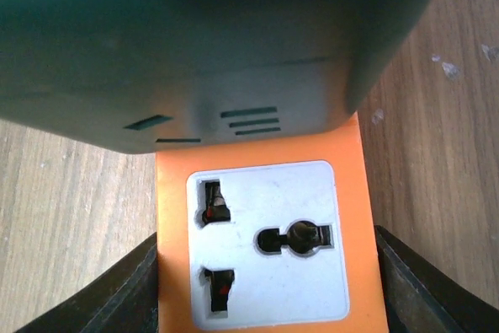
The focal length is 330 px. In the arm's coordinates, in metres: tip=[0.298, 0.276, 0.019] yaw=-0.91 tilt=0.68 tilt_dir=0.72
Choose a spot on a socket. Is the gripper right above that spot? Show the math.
Socket: pixel (278, 250)
Going straight down, the gripper lands at: (272, 245)
Error right in the image ~ 0.002 m
Error up in the image ~ 0.001 m
Image right, in the arm's axes = (cos(yaw), sin(yaw)) = (cos(-0.91), sin(-0.91)) = (0.614, -0.790)
Image up, in the arm's axes = (-sin(yaw), cos(yaw)) = (0.790, 0.614)
Move = error right * image right + error up * image up = 0.002 * (0.614, -0.790) + 0.001 * (0.790, 0.614) = (0.002, -0.001) m
Target = tip + move = (0.298, 0.276) + (0.002, -0.001) = (0.300, 0.275) m
Distance to move = sqrt(0.002**2 + (-0.001)**2) = 0.002 m
Lined up (within 0.02 m)? 0.002 < 0.02, so yes
